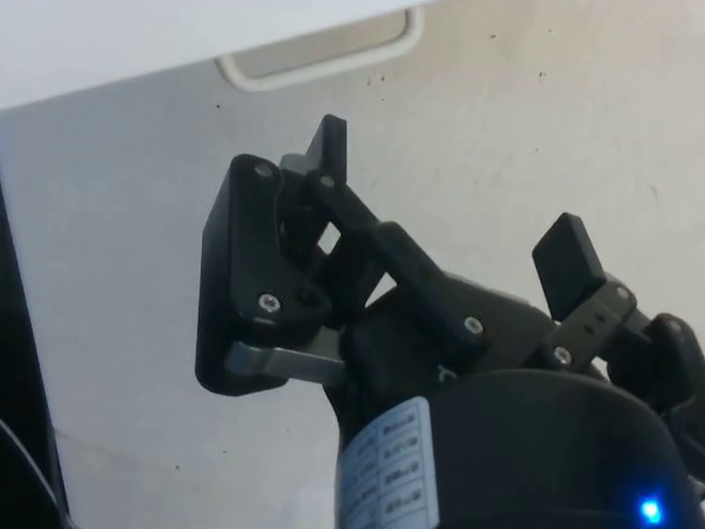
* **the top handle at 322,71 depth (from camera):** 24 centimeters.
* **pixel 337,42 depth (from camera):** 52 centimeters.
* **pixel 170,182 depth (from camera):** 58 centimeters.
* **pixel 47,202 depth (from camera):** 59 centimeters.
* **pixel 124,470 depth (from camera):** 76 centimeters.
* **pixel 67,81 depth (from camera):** 18 centimeters.
